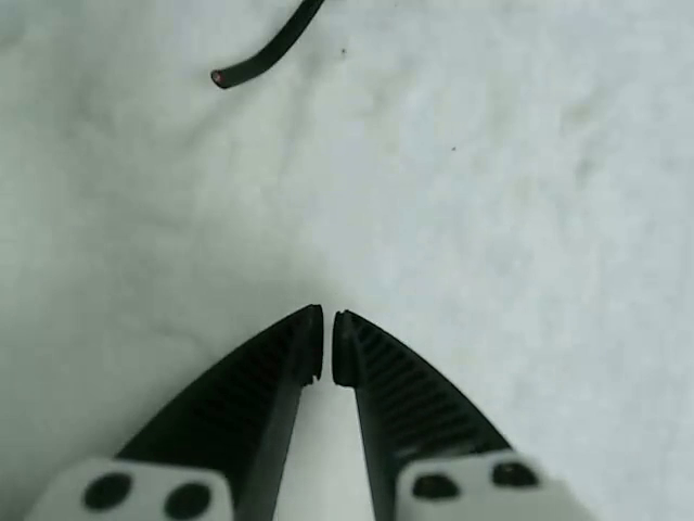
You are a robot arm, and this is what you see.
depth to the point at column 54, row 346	5.5 in
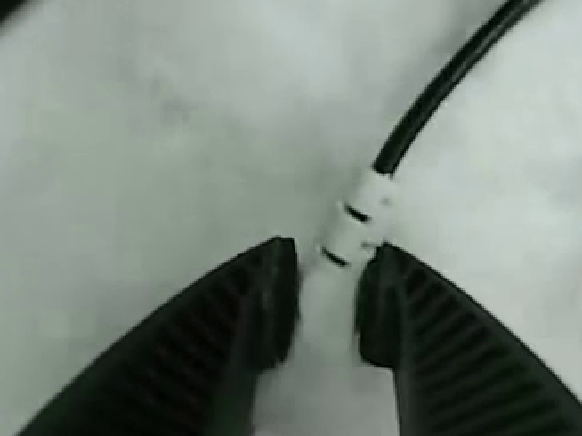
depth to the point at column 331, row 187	5.0 in
